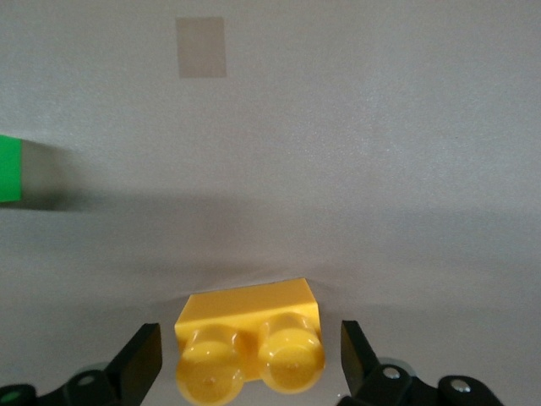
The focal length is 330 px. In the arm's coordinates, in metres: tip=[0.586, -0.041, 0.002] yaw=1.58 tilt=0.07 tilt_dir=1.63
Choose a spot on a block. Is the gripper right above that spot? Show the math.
Block: at (249, 338)
Spot straight below the gripper: (252, 330)
Error right in the image: about -0.001 m
Error up in the image: about 0.008 m, ignoring height (the point only appears below the landing spot because of the viewpoint)
Image right, in the arm's axes = (cos(yaw), sin(yaw)) = (cos(1.58), sin(1.58)) = (-0.009, 1.000)
Image up, in the arm's axes = (-sin(yaw), cos(yaw)) = (-1.000, -0.009)
Move = error right * image right + error up * image up = -0.001 * (-0.009, 1.000) + 0.008 * (-1.000, -0.009) = (-0.008, -0.001) m
New position = tip + move = (0.586, -0.041) + (-0.008, -0.001) = (0.578, -0.042) m
Distance to move = sqrt((-0.008)^2 + (-0.001)^2) = 0.008 m
Lined up (within 0.02 m)? 0.008 < 0.02, so yes
